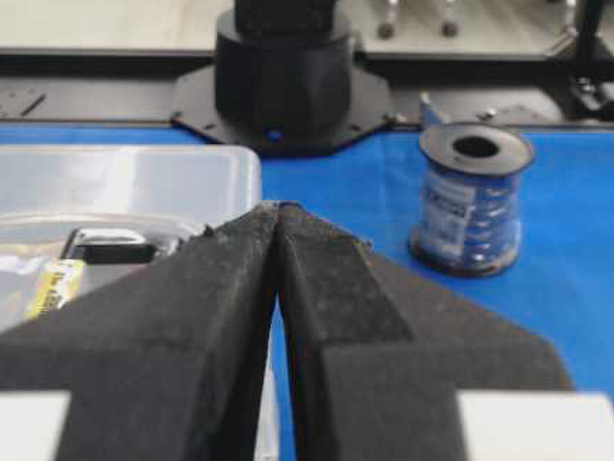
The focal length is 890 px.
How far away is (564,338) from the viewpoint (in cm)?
11.7

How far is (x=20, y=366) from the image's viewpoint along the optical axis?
6.2 centimetres

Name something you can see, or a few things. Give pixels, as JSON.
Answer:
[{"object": "tool box", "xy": [48, 202]}]

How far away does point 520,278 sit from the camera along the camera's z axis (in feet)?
0.43

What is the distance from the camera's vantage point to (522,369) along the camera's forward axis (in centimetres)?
6.3

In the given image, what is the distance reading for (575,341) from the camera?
0.11m

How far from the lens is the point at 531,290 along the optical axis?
0.13 m

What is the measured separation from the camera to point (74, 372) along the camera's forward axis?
0.06 meters
